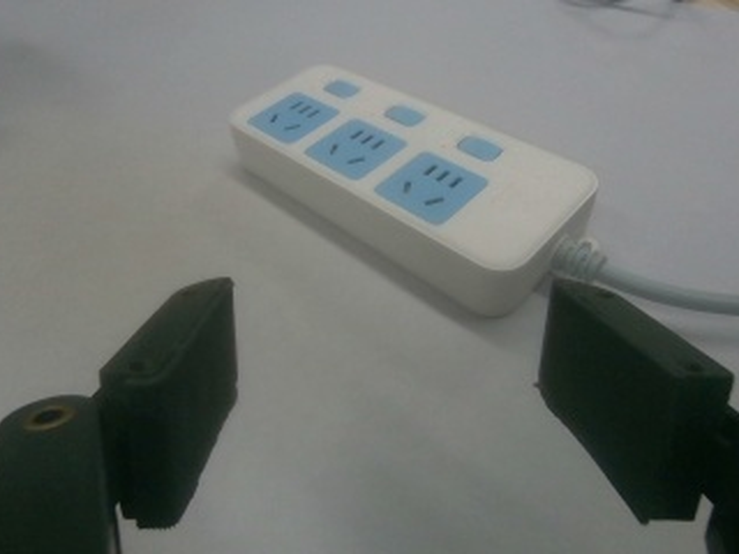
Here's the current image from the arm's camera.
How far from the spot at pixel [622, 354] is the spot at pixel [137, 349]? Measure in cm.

~7.3 centimetres

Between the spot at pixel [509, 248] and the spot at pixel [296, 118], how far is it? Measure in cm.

~12.3 centimetres

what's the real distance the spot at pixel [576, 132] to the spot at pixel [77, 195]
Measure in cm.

~26.8 centimetres

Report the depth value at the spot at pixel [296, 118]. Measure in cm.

~24.0 centimetres

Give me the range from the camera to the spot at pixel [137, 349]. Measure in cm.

~7.2 centimetres

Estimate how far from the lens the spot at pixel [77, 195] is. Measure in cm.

~26.2 centimetres

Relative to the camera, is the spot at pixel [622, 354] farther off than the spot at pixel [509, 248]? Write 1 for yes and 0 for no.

0

